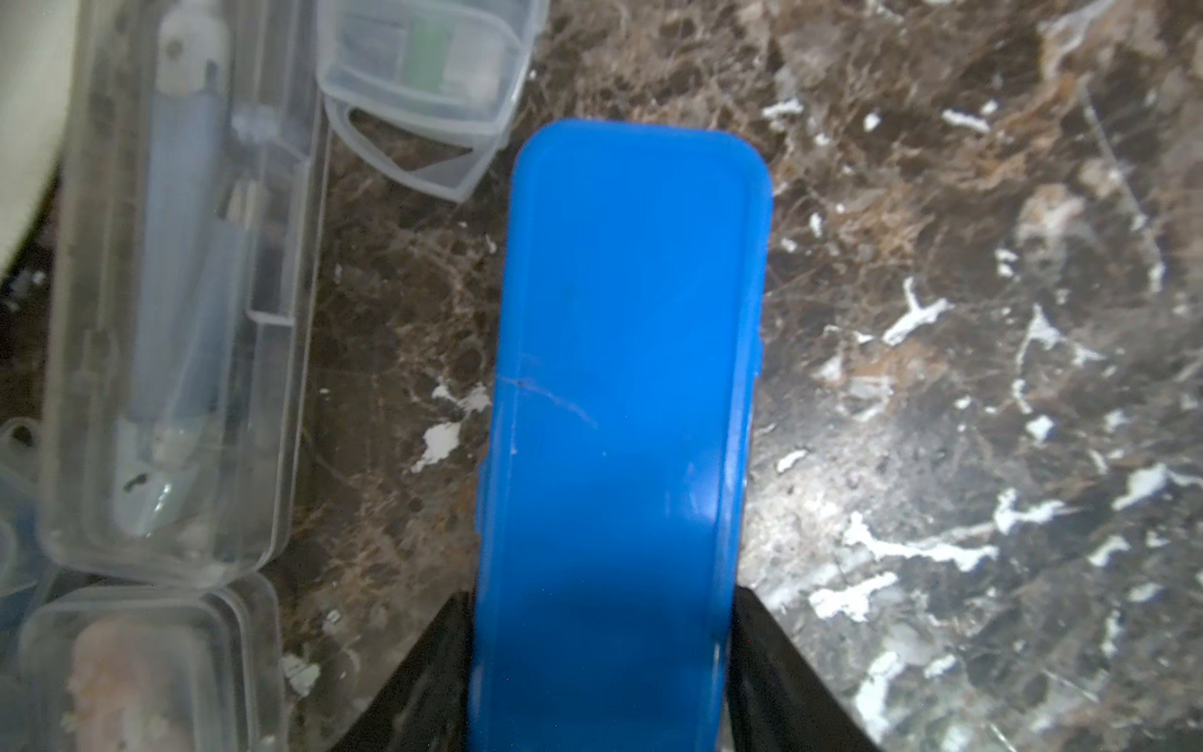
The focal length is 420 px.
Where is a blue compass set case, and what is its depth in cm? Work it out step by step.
Pixel: (624, 391)
Endpoints: (491, 430), (746, 458)
Size in the image = √((746 − 491)² + (458 − 430)²) = 257 px
Real size ≈ 4.7 cm
Depth = focal length × real size / size in the image = 420 × 4.7 / 257 = 7.7 cm
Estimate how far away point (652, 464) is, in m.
0.08
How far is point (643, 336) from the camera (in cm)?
7.6
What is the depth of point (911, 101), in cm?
9.4
